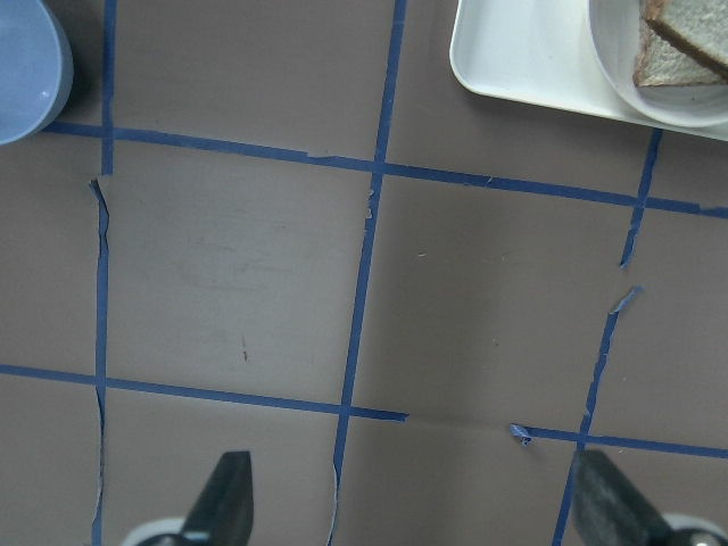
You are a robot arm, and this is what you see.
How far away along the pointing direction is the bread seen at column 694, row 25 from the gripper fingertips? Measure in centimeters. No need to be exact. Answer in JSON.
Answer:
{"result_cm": 27}
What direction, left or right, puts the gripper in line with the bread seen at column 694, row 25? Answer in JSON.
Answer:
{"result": "right"}
